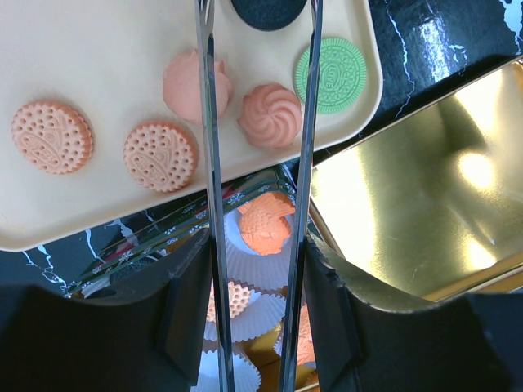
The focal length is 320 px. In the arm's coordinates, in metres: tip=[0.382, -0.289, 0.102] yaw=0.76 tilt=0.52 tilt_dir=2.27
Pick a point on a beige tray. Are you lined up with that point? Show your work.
Beige tray: pixel (95, 55)
Spot straight below the gripper: (256, 200)
Gap right in the image: about -0.101 m
Gap up in the image: about 0.086 m
Image right, in the arm's axes = (cos(yaw), sin(yaw)) = (cos(0.76), sin(0.76)) = (0.725, 0.689)
Image up, in the arm's axes = (-sin(yaw), cos(yaw)) = (-0.689, 0.725)
Move = gap right * image right + gap up * image up = -0.101 * (0.725, 0.689) + 0.086 * (-0.689, 0.725) = (-0.132, -0.007) m
Target = tip + move = (0.382, -0.289) + (-0.132, -0.007) = (0.250, -0.296) m
Distance to move = sqrt((-0.132)^2 + (-0.007)^2) = 0.132 m
Lined up (within 0.02 m)? 0.132 >= 0.02, so no
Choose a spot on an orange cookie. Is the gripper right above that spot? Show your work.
Orange cookie: pixel (51, 135)
Spot straight below the gripper: (256, 200)
Gap right in the image: about -0.133 m
Gap up in the image: about 0.038 m
Image right, in the arm's axes = (cos(yaw), sin(yaw)) = (cos(0.76), sin(0.76)) = (0.725, 0.689)
Image up, in the arm's axes = (-sin(yaw), cos(yaw)) = (-0.689, 0.725)
Move = gap right * image right + gap up * image up = -0.133 * (0.725, 0.689) + 0.038 * (-0.689, 0.725) = (-0.123, -0.064) m
Target = tip + move = (0.382, -0.289) + (-0.123, -0.064) = (0.259, -0.353) m
Distance to move = sqrt((-0.123)^2 + (-0.064)^2) = 0.139 m
Lined up (within 0.02 m)? 0.139 >= 0.02, so no
